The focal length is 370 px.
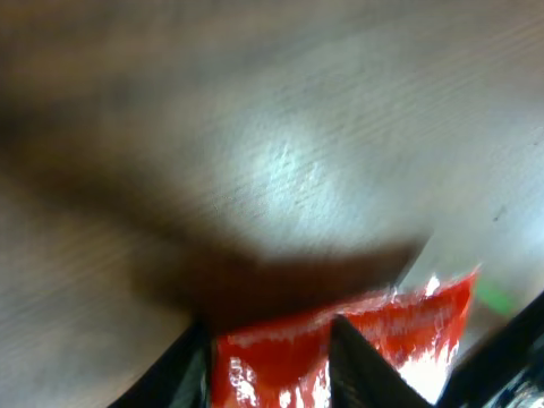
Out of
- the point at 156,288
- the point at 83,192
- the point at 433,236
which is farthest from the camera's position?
the point at 433,236

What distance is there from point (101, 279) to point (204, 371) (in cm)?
3.3

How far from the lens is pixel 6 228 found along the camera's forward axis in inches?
2.32

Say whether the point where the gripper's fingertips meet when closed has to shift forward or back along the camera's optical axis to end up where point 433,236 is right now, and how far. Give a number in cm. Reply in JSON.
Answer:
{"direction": "forward", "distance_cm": 5.2}

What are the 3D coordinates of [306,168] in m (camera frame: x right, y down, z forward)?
(0.008, -0.009, 0.089)

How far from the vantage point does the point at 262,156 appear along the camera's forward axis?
8.0cm

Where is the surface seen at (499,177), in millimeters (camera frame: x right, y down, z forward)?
(95, -11, 152)

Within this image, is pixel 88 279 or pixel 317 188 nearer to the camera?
pixel 88 279

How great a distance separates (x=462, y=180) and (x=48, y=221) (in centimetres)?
13.3

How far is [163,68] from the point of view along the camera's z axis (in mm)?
59

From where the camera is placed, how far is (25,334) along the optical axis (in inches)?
2.81

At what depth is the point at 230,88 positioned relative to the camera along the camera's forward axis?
0.07 meters

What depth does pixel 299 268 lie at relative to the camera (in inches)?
4.30

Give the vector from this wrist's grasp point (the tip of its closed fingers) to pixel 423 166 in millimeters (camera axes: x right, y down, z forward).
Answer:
(49, -46, 22)

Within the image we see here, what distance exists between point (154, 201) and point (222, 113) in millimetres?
21

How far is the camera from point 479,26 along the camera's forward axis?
0.10 metres

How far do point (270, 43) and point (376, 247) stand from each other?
8.3 cm

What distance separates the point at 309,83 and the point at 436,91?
45 mm

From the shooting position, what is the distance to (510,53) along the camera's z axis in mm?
110

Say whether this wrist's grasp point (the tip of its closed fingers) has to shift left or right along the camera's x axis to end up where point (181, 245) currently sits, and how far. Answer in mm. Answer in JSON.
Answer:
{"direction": "left", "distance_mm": 19}

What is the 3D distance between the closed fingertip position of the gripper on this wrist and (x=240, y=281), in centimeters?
1.5

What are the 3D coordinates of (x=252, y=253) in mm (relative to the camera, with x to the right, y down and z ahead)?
(-5, 13, 94)

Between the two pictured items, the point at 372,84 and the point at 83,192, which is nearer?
the point at 83,192

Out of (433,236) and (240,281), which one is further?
(433,236)

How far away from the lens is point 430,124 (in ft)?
0.35

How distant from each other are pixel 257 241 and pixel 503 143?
0.11m

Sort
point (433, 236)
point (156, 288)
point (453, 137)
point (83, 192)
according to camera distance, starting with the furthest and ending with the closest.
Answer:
point (433, 236), point (453, 137), point (156, 288), point (83, 192)
